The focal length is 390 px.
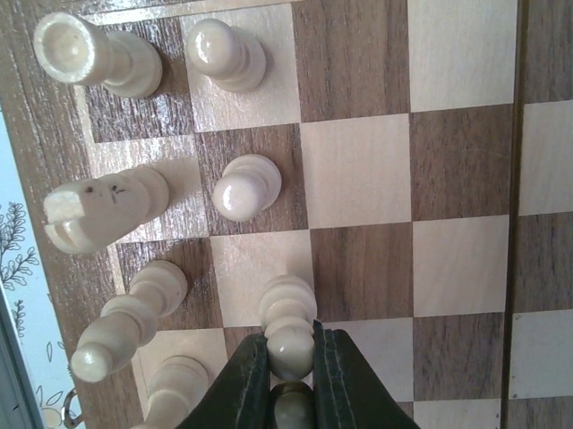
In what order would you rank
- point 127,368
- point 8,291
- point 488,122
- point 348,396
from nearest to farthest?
point 348,396 → point 488,122 → point 127,368 → point 8,291

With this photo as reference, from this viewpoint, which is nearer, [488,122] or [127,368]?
[488,122]

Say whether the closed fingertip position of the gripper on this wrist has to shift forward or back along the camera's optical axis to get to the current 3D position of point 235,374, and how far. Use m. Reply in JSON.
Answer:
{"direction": "back", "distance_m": 0.025}

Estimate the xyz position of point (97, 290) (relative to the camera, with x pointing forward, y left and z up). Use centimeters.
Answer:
(12.3, 6.1, -2.5)

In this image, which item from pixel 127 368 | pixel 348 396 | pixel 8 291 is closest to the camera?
pixel 348 396

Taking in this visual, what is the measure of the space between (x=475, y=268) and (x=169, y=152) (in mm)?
96

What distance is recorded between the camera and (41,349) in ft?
0.52

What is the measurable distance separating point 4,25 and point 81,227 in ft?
0.23

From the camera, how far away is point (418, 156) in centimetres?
10.6

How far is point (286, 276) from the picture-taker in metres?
0.11

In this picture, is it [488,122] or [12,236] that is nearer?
[488,122]

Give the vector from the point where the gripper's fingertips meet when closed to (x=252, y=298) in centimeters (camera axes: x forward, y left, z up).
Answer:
(2.5, 1.3, 0.9)

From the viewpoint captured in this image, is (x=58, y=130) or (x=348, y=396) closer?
(x=348, y=396)

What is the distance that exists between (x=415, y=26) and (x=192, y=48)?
5.8 cm

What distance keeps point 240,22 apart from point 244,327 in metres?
0.09

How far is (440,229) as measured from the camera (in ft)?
0.36

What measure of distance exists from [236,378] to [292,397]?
0.02 meters

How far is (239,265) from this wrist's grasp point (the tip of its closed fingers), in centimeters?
3.4

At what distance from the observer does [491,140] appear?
104 mm

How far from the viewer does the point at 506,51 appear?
99 millimetres

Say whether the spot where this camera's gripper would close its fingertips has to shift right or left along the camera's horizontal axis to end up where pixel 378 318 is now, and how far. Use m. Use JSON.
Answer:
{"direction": "right", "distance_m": 0.026}

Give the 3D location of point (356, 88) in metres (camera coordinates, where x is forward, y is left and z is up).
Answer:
(0.103, -0.019, 0.034)

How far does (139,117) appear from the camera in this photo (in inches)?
4.30

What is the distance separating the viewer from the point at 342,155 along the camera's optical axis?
0.353 feet

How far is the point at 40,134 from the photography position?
0.11 meters

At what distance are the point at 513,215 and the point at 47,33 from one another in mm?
122

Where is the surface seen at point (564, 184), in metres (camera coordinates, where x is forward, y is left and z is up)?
(0.105, -0.078, 0.008)
